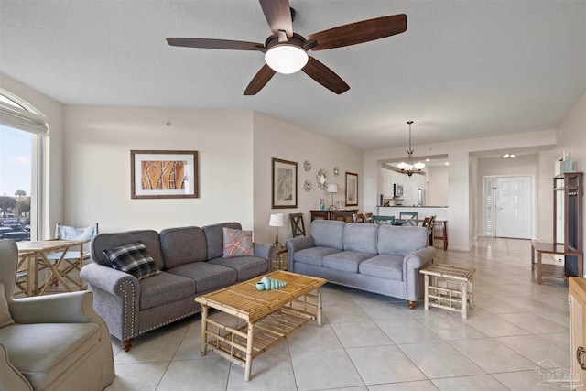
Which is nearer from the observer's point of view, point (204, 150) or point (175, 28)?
point (175, 28)

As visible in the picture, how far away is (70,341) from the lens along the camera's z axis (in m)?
1.49

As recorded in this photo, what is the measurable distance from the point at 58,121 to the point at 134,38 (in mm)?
2527

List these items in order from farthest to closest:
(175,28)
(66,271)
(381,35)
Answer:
(66,271)
(175,28)
(381,35)

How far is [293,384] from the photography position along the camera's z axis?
1818 millimetres

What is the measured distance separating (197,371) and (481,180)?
9.64 metres

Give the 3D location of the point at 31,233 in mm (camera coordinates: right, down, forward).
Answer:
(-3528, 507, 3604)

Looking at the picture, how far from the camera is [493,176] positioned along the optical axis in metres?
8.41

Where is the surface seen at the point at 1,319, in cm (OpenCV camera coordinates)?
(-172, 73, 157)

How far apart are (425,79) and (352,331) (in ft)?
9.40

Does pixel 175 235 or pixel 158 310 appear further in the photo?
pixel 175 235

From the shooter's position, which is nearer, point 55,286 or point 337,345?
point 337,345

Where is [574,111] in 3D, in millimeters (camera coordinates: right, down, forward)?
(4201, -1257, 3984)

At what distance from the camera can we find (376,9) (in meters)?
1.97

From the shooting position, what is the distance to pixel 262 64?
2.83 metres

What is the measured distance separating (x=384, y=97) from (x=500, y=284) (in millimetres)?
3177

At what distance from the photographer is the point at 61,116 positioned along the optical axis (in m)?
3.92

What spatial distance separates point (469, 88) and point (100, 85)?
4.59m

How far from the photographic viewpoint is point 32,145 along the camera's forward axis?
11.8 feet

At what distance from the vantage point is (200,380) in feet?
6.11

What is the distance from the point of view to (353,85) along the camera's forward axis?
330 centimetres

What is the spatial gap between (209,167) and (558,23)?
4.20 metres

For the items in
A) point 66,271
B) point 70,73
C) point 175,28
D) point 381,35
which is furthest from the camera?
point 66,271
